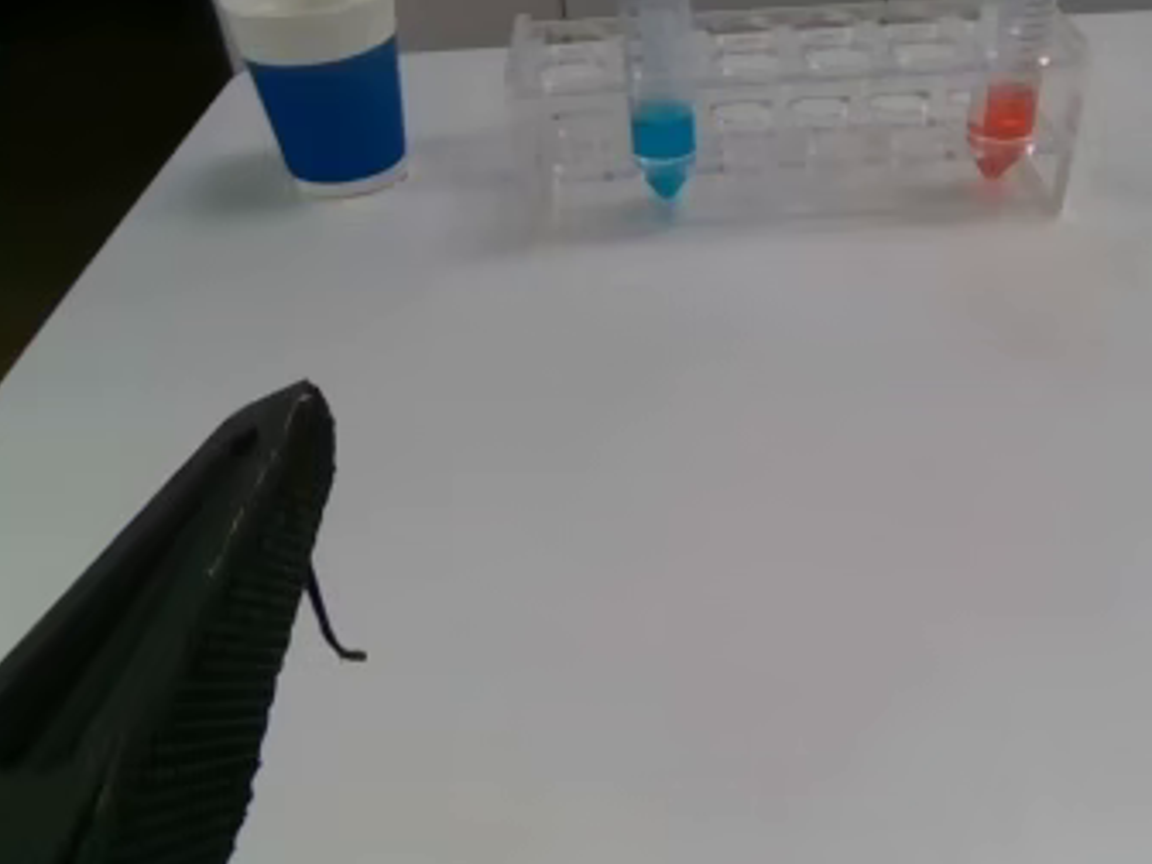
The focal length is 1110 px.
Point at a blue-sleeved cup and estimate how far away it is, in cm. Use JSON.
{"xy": [306, 8], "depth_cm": 51.9}
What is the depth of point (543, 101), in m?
0.468
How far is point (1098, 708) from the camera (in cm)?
29.3
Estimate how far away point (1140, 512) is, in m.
0.346
